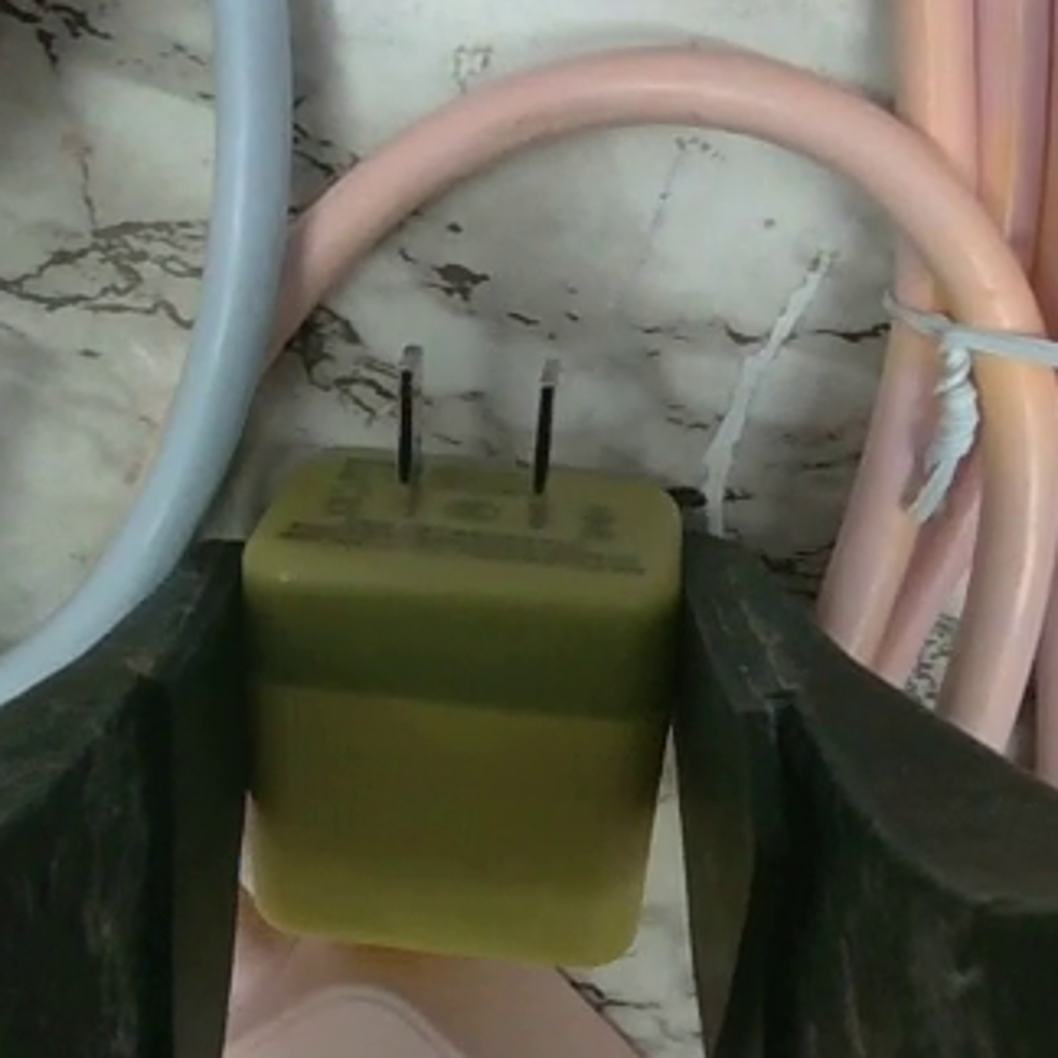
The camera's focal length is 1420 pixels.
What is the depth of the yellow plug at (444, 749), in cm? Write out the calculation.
True size ≈ 4.8 cm
Edge pixels: (426, 948), (472, 464)
Apparent size = √((472 - 426)² + (948 - 464)²) = 486 px
Distance from the camera = focal length × true size / apparent size = 1420 × 4.8 / 486 = 14.0 cm
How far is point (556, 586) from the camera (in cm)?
12.8
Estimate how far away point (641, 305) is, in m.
0.144
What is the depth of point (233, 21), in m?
0.129
